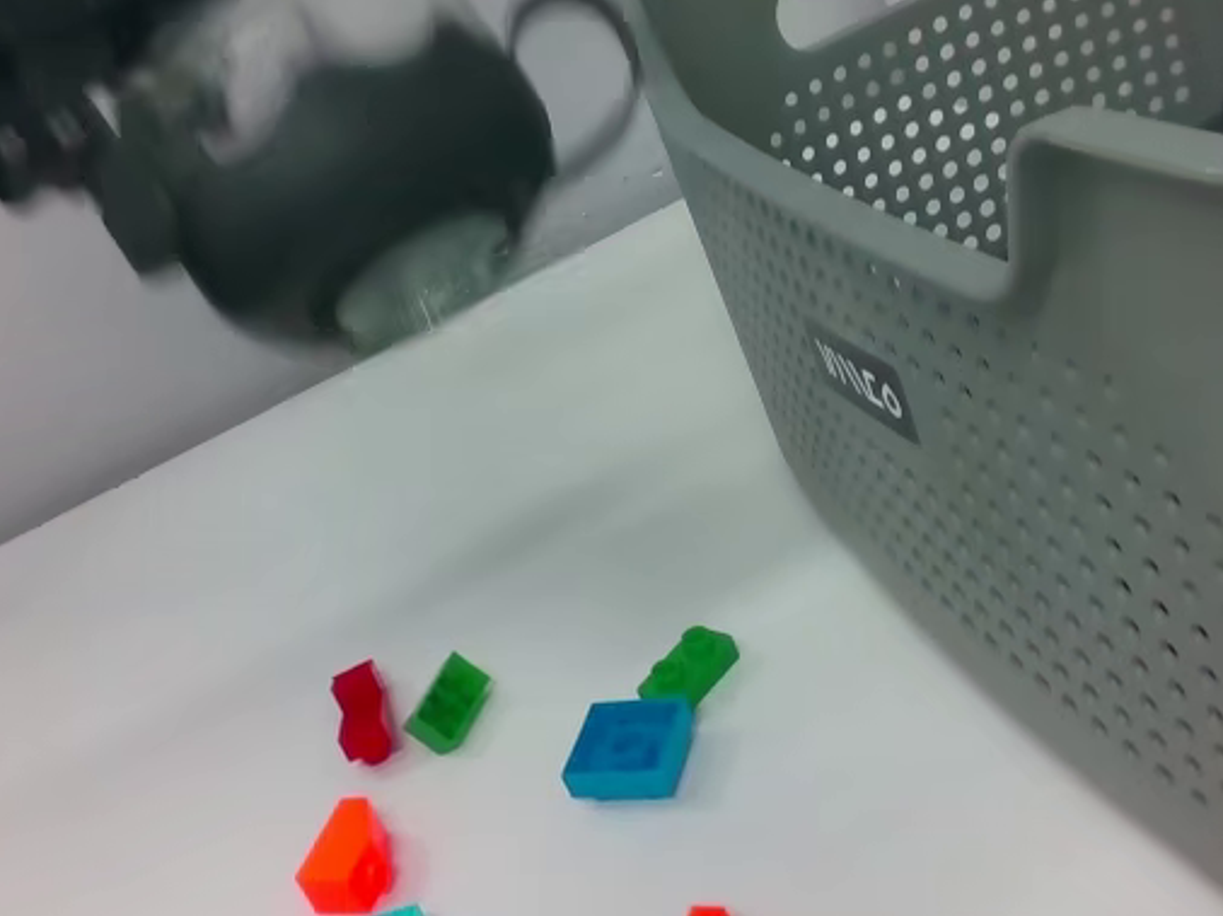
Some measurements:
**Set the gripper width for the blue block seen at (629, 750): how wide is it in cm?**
Approximately 3.4 centimeters.

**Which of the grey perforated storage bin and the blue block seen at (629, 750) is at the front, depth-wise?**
It's the grey perforated storage bin.

